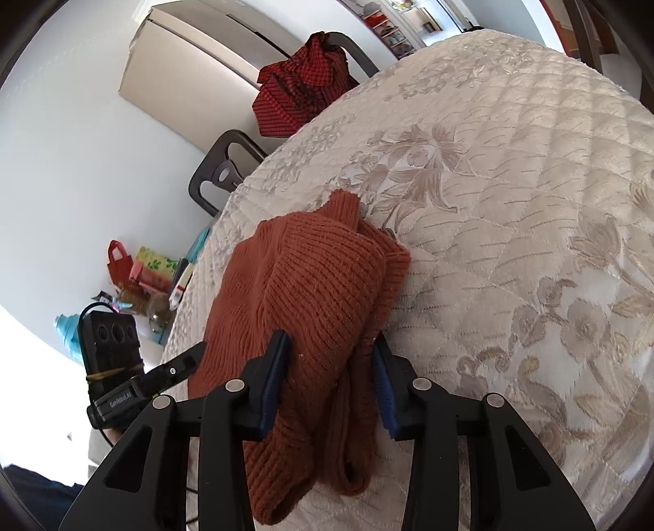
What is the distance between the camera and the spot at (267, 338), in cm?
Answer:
roughly 12 cm
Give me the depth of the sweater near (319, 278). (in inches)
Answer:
roughly 5 in
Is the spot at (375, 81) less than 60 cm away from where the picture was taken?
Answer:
yes
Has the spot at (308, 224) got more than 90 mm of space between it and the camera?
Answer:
yes
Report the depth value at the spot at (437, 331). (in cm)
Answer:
roughly 10 cm
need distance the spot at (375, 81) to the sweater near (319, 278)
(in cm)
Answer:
roughly 44 cm
